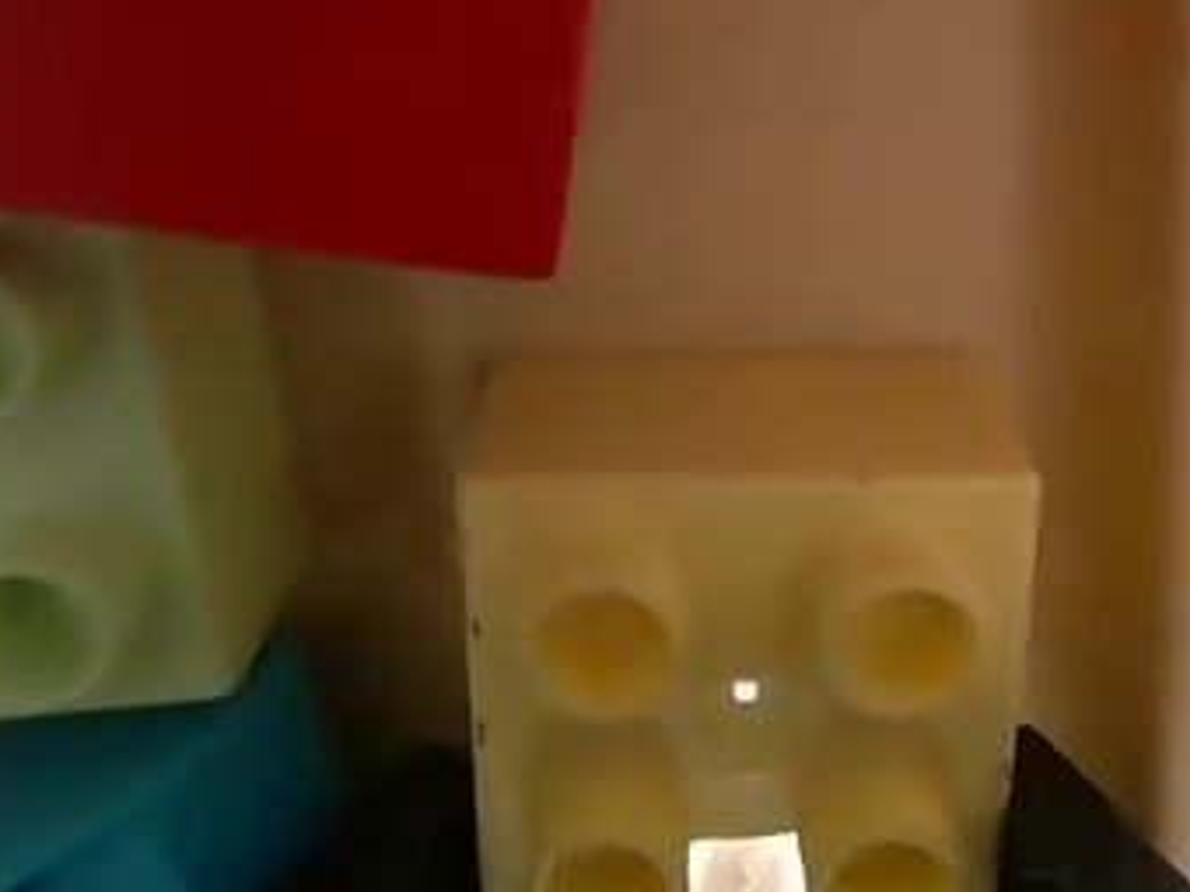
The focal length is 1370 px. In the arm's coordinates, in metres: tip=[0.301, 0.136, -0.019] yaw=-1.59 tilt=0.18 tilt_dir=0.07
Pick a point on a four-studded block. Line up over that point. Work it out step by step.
Four-studded block: at (754, 739)
Spot straight below the gripper: (726, 813)
Offset right in the image ≈ 0.002 m
Offset up in the image ≈ 0.015 m
Image right, in the arm's axes = (cos(yaw), sin(yaw)) = (cos(-1.59), sin(-1.59)) = (-0.019, -1.000)
Image up, in the arm's axes = (-sin(yaw), cos(yaw)) = (1.000, -0.019)
Move = offset right × image right + offset up × image up = 0.002 × (-0.019, -1.000) + 0.015 × (1.000, -0.019) = (0.015, -0.002) m
New position = tip + move = (0.301, 0.136) + (0.015, -0.002) = (0.316, 0.134) m
Distance to move = √(0.015² + (-0.002)²) = 0.015 m
Already lined up (within 0.02 m)? 0.015 < 0.02, so yes
